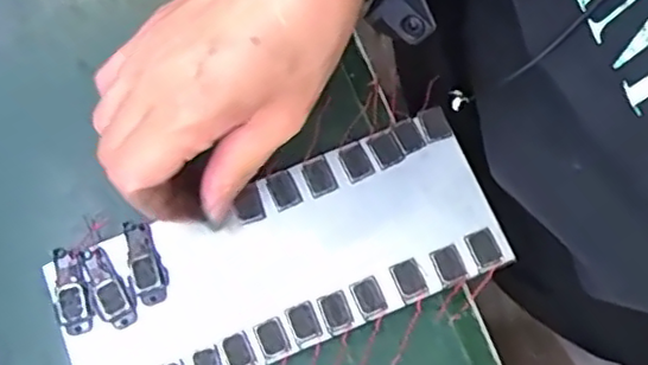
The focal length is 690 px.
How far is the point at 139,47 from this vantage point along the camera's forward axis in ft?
0.922

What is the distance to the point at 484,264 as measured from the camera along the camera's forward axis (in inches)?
12.30

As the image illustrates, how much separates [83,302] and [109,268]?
0.019 metres

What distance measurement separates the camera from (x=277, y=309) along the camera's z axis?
0.311m

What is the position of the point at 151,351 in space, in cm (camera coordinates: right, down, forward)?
(-7.7, 7.5, 30.5)

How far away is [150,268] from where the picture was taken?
31.2cm

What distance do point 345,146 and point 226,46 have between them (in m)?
0.092

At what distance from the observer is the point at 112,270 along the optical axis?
0.313m

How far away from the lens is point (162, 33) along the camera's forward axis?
0.275 m

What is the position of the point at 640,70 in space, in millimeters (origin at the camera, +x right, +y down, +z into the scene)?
(99, -35, 216)

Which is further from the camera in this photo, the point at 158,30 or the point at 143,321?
the point at 143,321

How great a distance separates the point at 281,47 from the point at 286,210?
8.7cm

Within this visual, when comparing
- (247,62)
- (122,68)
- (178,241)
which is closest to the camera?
(247,62)

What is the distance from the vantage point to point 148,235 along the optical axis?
0.318m

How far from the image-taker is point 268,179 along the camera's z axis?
323 millimetres

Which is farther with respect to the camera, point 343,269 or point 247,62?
point 343,269

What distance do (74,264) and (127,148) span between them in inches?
2.98

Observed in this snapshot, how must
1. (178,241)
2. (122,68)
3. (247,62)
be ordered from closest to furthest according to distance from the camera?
(247,62)
(122,68)
(178,241)

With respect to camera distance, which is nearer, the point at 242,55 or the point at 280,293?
the point at 242,55

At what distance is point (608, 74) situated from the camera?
0.226 m

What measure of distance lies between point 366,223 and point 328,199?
2.1 cm

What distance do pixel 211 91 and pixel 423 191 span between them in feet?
0.391

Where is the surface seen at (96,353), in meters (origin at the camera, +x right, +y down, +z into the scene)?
(-0.101, 0.076, 0.304)
